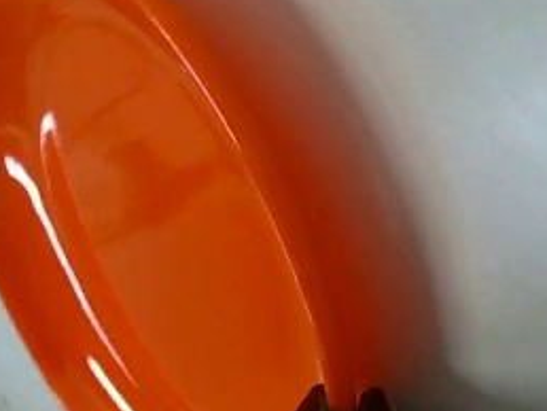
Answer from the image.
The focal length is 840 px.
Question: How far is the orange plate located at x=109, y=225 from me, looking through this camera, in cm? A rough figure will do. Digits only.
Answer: 21

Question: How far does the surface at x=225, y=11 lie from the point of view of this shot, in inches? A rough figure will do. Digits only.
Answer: 6

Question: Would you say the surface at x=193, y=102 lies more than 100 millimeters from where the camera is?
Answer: Yes.

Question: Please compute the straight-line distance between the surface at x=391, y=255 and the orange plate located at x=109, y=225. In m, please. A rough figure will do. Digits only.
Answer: 0.10

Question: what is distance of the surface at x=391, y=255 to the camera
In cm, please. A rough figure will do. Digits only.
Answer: 13

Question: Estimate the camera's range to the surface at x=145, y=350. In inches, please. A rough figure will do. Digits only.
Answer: 9

